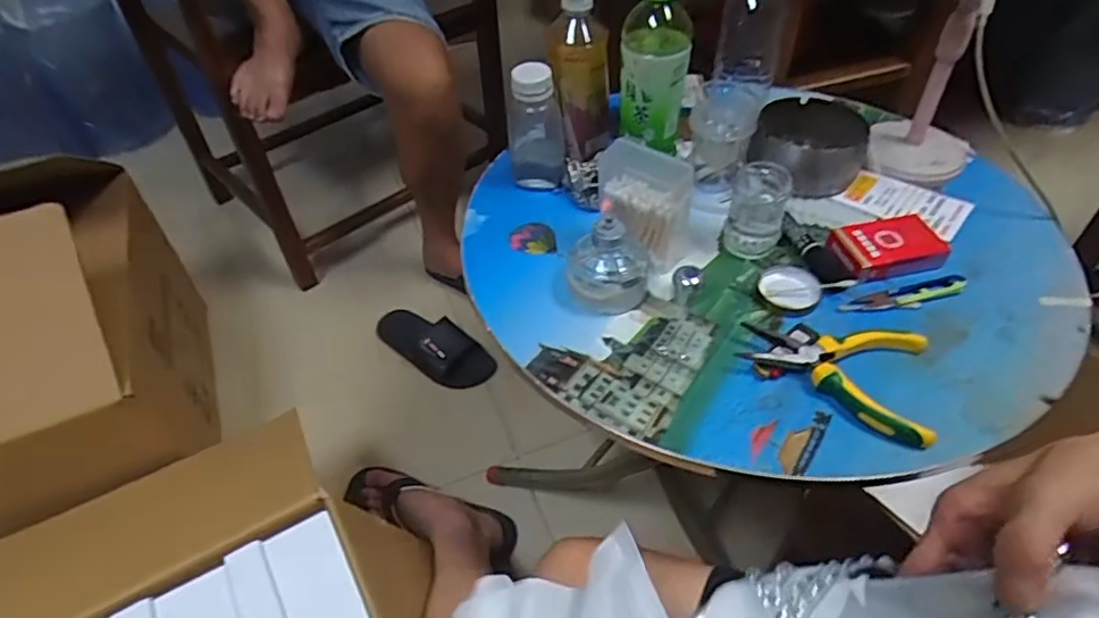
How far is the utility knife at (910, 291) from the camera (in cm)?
55.6
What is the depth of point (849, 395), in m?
0.484
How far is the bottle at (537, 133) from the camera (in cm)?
66.8
